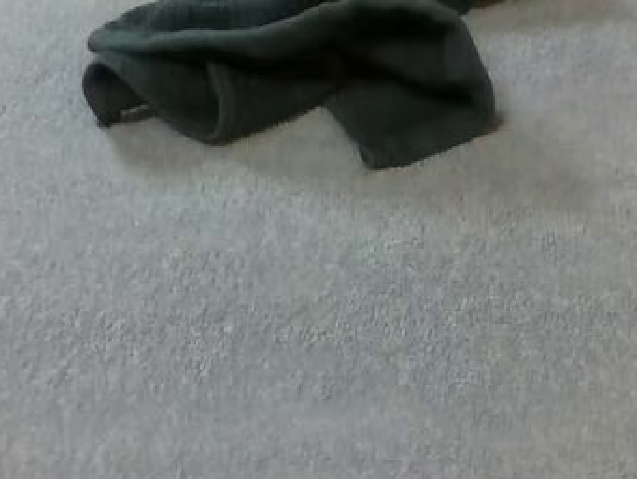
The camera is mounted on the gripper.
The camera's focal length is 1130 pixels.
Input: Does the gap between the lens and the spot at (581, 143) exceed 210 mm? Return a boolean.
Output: True
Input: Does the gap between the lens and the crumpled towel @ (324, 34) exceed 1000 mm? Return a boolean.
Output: False
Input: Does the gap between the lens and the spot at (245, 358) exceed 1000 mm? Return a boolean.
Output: False
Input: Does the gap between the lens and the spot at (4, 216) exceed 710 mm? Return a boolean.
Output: False
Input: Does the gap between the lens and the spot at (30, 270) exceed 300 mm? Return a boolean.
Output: True
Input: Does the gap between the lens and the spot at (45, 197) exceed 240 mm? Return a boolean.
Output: True
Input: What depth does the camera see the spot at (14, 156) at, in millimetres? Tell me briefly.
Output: About 552 mm.
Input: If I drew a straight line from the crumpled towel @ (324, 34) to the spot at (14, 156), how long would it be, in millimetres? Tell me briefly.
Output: Around 161 mm.
